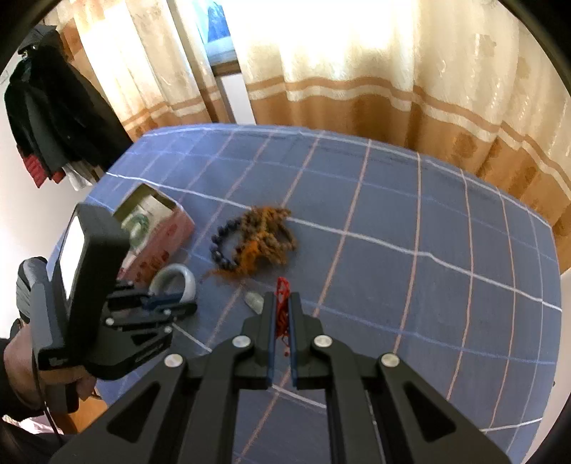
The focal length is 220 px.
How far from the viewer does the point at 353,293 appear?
21.1cm

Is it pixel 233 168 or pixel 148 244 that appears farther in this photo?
pixel 233 168

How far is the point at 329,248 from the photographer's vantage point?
243 millimetres

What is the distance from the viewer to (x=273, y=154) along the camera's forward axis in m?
0.35

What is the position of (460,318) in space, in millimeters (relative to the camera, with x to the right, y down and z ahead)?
(197, 82, 166)

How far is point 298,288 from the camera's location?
0.23 m

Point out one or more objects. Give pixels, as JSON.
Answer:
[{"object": "red cord", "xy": [283, 303]}]

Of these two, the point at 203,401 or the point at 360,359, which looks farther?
the point at 360,359

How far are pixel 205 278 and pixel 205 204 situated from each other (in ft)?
0.41

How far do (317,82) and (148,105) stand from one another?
826mm

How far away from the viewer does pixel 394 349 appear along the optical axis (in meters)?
0.17

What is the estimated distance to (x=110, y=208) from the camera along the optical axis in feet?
1.26

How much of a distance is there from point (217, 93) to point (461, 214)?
92.4 centimetres

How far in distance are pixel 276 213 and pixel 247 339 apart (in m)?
0.19

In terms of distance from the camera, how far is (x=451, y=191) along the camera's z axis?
249mm

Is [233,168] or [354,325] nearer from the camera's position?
[354,325]

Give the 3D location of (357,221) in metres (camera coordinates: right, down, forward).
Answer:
(0.095, -0.027, 0.254)

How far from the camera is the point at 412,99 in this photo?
1.433 feet
